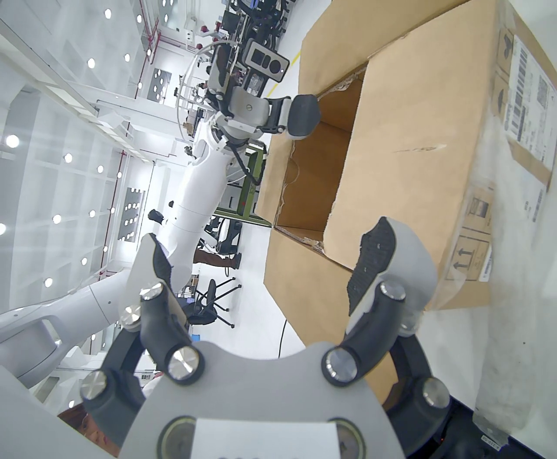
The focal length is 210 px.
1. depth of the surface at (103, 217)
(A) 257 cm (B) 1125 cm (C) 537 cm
(C)
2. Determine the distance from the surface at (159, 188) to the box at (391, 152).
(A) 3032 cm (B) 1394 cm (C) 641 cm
(C)
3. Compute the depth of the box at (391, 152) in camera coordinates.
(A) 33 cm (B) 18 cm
(B)
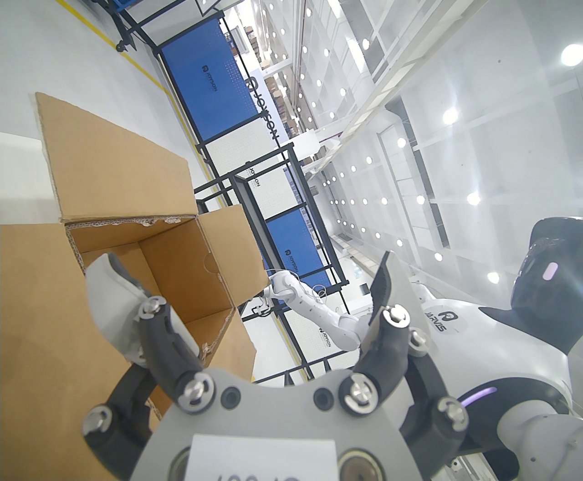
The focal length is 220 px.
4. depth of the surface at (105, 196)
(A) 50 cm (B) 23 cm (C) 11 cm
(B)
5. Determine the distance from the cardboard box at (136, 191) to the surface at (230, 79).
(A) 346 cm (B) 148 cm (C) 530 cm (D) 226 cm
(A)
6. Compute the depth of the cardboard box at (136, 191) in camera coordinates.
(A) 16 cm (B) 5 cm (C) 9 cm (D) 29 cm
(D)
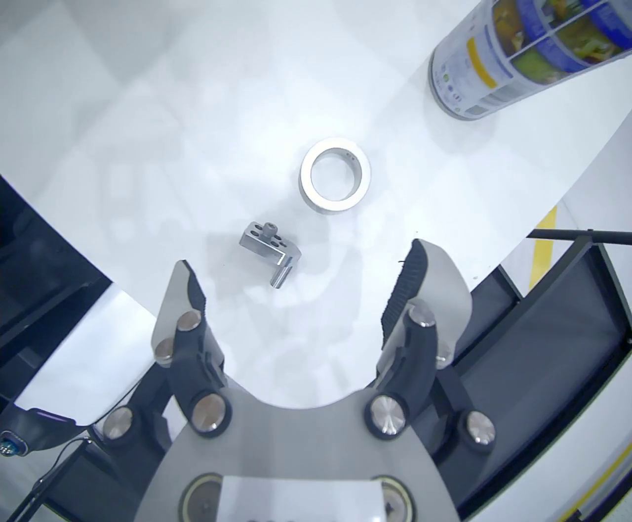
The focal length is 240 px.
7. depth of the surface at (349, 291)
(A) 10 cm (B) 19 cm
(B)
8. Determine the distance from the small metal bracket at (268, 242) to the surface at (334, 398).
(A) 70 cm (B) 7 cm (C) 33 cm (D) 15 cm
(D)
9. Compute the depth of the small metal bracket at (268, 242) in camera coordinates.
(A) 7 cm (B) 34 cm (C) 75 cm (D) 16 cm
(D)
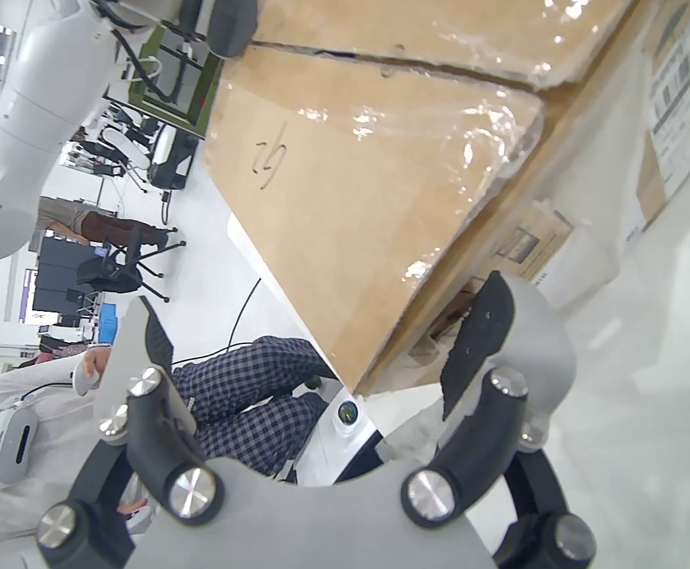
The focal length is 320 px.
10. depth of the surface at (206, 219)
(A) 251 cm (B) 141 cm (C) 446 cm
(A)
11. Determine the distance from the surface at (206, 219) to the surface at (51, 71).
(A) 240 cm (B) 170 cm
(A)
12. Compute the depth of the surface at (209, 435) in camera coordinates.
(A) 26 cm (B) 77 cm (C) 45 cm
(B)
